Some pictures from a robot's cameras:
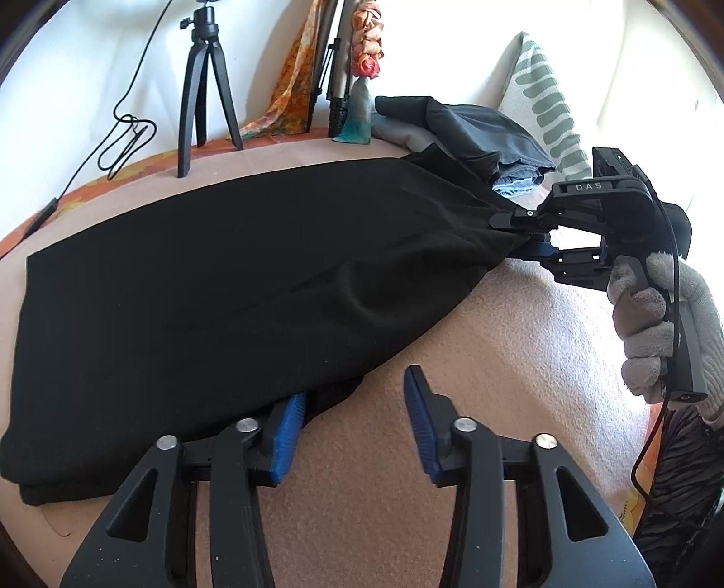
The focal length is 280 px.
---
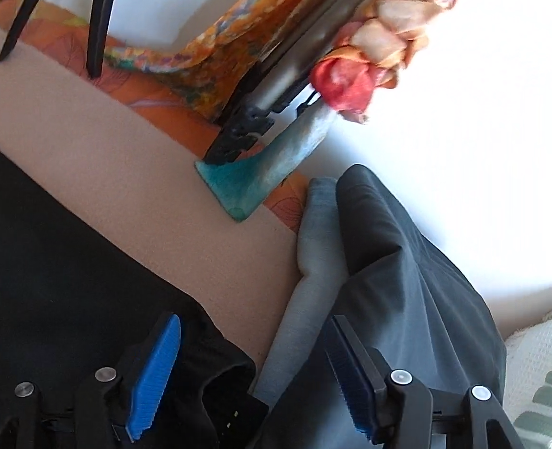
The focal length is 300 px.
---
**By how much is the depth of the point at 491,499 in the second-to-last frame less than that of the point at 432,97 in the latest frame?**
178 mm

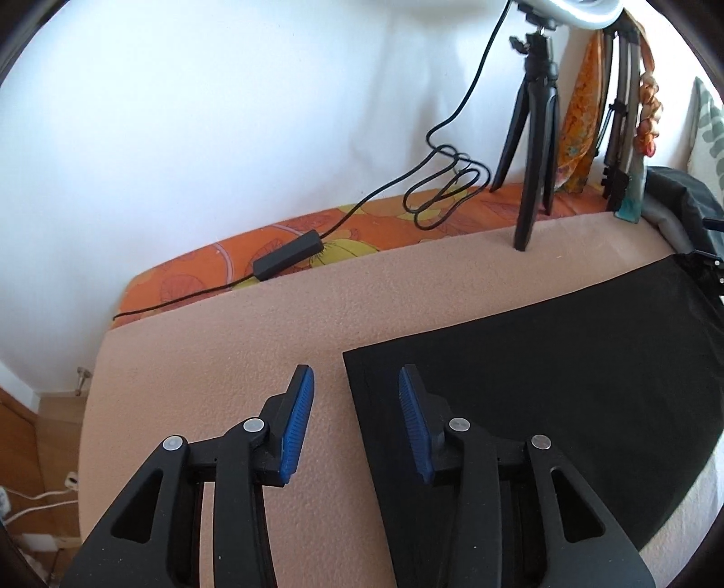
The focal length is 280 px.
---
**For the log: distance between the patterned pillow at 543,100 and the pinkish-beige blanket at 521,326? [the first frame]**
About 740 mm

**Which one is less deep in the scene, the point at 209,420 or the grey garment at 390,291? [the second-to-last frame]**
The point at 209,420

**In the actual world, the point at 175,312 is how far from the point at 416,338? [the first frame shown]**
About 134 mm

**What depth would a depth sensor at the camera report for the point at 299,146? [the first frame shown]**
About 328 mm

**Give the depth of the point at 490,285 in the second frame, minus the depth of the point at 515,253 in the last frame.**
136 mm

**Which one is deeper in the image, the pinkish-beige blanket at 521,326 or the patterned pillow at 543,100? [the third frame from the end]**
The patterned pillow

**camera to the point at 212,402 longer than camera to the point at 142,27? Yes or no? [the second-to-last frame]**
No

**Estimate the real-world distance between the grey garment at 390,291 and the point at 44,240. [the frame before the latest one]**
About 180 mm

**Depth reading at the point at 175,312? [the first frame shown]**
About 127 mm

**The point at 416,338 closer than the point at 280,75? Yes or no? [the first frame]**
Yes

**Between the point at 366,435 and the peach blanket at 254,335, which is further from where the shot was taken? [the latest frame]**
The peach blanket at 254,335

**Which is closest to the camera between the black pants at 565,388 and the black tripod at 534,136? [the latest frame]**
The black pants

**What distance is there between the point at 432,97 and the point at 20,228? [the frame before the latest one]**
About 322 mm

